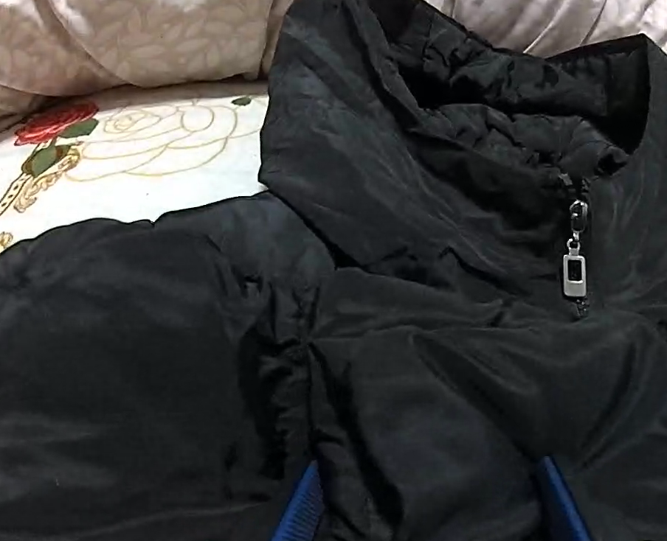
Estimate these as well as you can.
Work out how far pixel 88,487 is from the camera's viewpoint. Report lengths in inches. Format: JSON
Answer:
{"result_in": 3.3}
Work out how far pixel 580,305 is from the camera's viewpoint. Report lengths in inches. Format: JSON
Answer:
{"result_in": 6.2}
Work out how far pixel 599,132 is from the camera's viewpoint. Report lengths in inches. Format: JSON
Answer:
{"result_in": 9.8}
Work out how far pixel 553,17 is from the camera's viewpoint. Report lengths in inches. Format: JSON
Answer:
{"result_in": 13.2}
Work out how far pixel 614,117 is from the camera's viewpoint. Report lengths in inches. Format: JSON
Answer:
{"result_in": 10.5}
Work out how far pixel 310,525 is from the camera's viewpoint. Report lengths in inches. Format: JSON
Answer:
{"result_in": 3.3}
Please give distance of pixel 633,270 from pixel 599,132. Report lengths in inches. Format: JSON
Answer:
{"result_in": 5.2}
